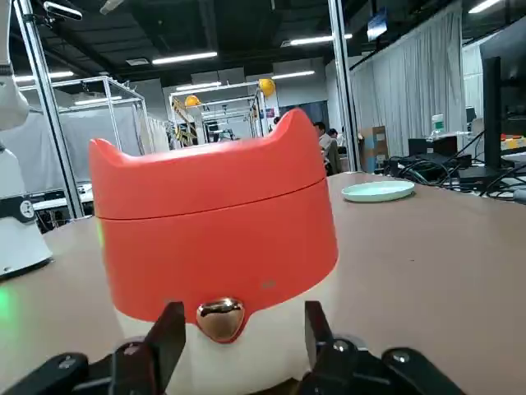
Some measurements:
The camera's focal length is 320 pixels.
distance camera to the gold latch button seen at (221, 317): 17.5 cm
